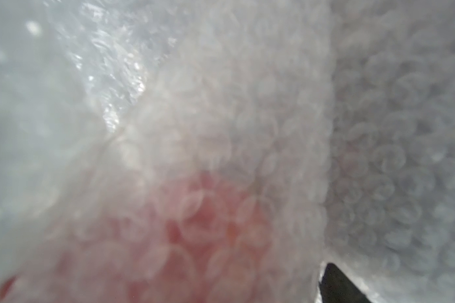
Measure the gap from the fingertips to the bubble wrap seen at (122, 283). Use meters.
0.045
